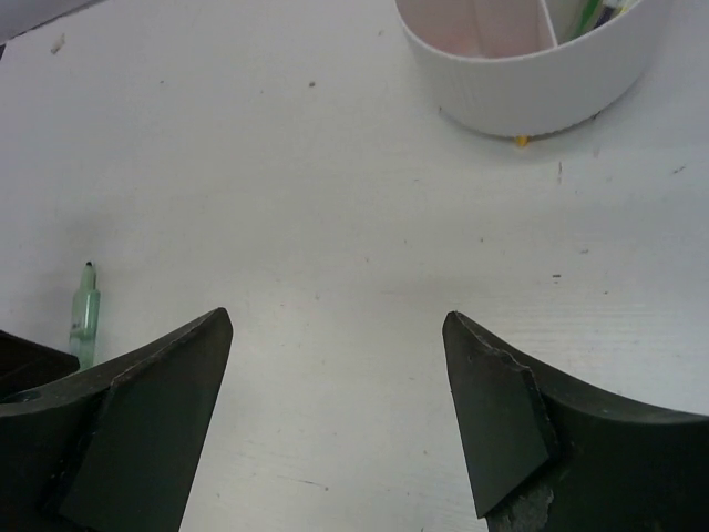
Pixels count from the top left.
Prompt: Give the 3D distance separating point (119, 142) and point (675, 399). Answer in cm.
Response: I'd say 55.3 cm.

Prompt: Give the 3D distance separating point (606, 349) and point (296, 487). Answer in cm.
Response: I'd say 21.7 cm.

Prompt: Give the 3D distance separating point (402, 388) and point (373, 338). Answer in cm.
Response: I'd say 3.9 cm.

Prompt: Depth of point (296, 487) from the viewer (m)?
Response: I'd say 0.296 m.

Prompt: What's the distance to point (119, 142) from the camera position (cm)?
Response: Roughly 48.9 cm.

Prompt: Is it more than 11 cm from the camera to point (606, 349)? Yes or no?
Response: Yes.

